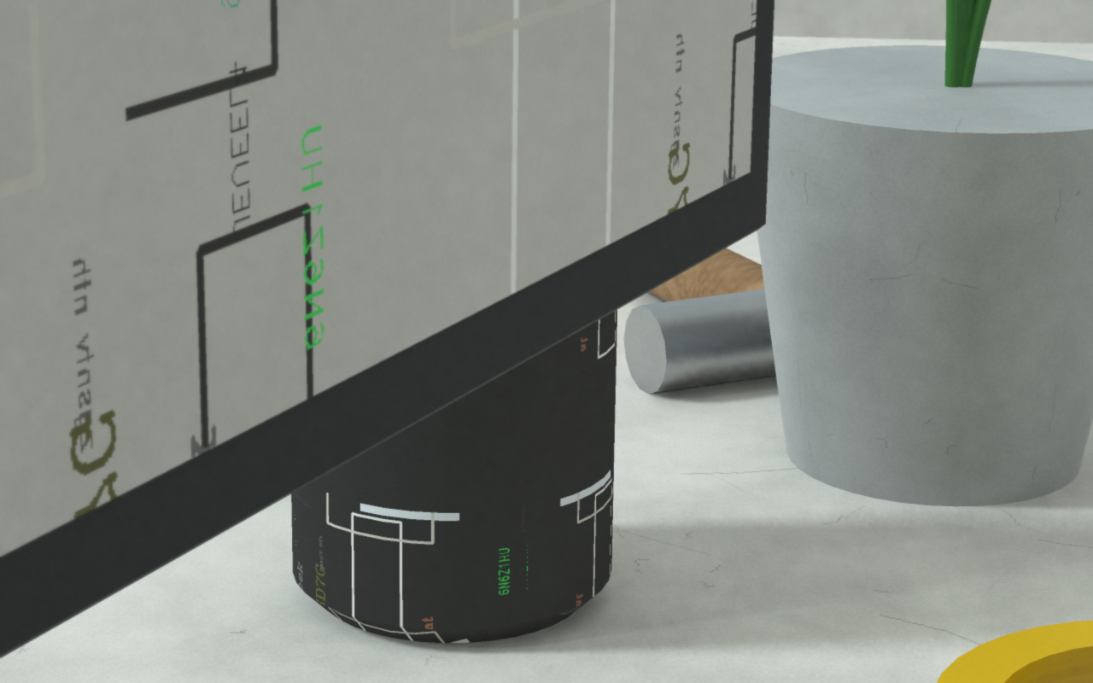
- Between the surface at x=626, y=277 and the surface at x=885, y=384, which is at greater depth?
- the surface at x=885, y=384
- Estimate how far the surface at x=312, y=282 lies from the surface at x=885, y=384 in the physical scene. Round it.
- approx. 39 centimeters
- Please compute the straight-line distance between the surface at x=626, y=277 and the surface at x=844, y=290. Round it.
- approx. 29 centimeters
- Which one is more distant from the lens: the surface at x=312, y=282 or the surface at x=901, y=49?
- the surface at x=901, y=49
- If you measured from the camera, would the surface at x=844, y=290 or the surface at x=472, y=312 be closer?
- the surface at x=472, y=312
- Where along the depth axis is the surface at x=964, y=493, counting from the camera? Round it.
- approx. 69 centimeters
